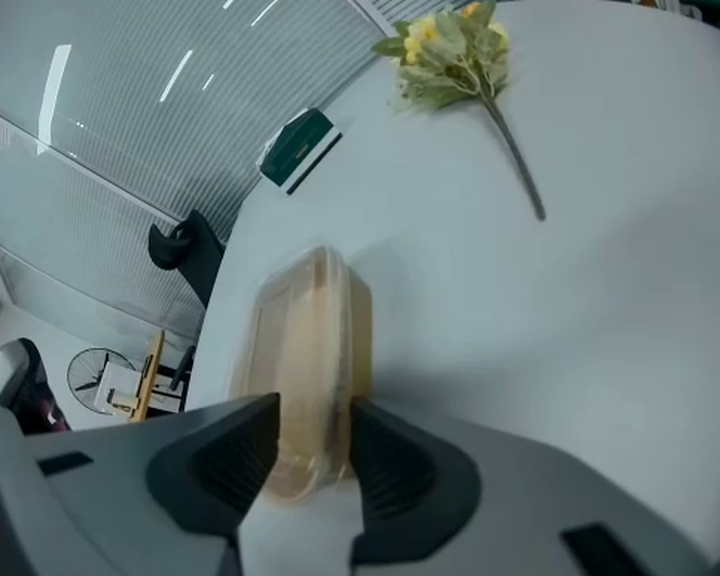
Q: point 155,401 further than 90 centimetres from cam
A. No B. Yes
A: B
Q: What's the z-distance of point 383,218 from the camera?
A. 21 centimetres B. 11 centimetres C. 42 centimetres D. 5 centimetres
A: A
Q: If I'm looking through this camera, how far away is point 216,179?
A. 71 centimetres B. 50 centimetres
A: A
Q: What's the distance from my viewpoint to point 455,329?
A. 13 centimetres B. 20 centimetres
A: A
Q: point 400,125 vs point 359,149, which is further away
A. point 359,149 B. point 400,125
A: A
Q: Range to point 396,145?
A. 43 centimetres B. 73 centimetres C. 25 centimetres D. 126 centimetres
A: C
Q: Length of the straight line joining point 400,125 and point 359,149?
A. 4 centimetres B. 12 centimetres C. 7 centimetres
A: C
